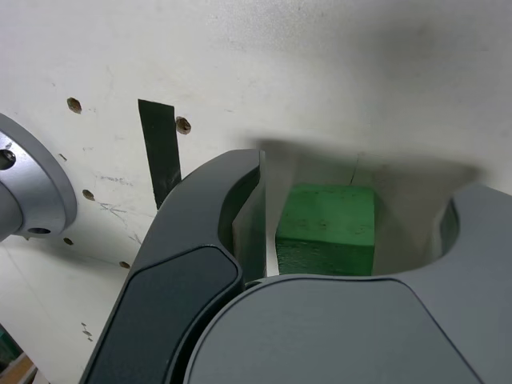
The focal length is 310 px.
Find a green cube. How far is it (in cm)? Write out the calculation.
Location: (326, 230)
Edge pixels: (278, 229), (374, 231)
Size in the image = √((374 − 278)² + (231 − 229)²) = 96 px
Physical size ≈ 3.8 cm
Distance from the camera = focal length × physical size / size in the image = 310 × 3.8 / 96 = 12.3 cm
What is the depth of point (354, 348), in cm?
5.1
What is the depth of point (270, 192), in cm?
16.6
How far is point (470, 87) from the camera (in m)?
0.113
